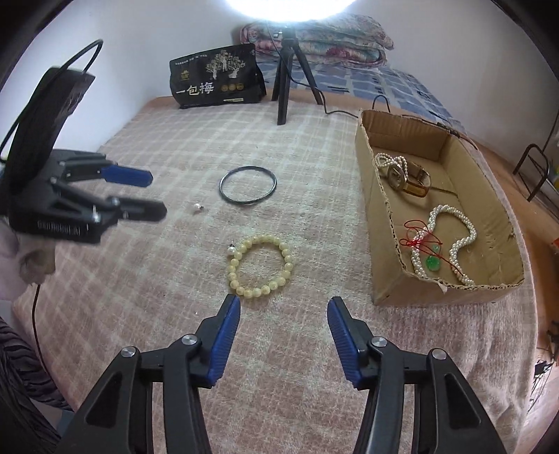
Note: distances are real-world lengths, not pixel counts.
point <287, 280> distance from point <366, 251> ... 8.1 centimeters
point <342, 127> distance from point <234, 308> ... 35.3 centimeters
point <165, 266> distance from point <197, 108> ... 42.9 centimeters
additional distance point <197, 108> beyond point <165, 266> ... 22.8 centimeters
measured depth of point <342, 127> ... 33.0 centimeters
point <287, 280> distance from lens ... 18.4 centimeters
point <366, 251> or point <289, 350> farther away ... Point <366, 251>
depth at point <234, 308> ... 10.1 centimeters
